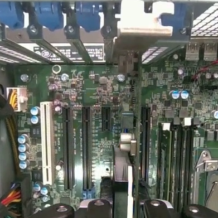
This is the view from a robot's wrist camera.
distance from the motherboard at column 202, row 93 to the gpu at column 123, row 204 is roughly 6.2 inches
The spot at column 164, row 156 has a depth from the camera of 9.2 inches.
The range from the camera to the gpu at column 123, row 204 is 4.9 inches.
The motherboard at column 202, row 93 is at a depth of 9.1 inches.
